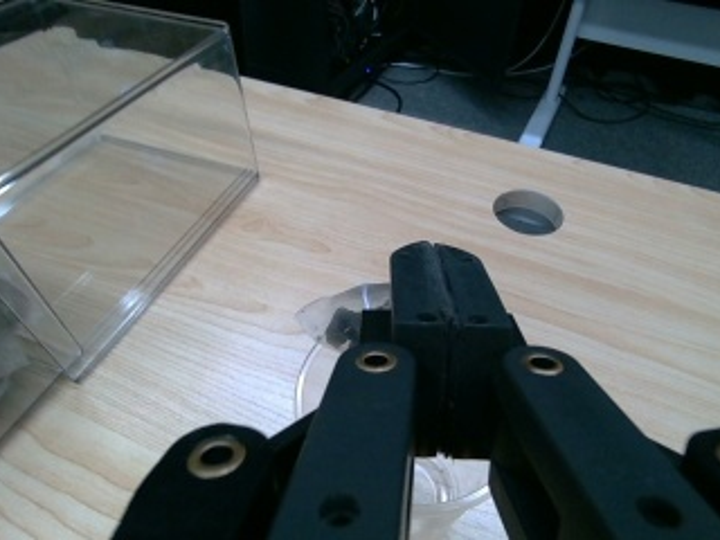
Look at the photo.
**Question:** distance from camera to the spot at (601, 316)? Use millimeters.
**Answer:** 283 millimeters from the camera.

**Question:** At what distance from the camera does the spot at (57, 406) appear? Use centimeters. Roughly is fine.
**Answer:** The spot at (57, 406) sits about 25 centimeters away.

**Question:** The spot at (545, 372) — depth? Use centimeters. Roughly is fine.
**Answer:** The depth is 7 centimeters.

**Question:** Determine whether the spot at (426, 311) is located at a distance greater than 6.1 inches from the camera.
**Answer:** no

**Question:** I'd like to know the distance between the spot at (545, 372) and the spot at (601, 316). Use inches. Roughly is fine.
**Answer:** Roughly 9 inches.

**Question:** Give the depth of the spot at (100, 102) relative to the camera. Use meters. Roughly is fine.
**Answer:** Around 0.39 meters.

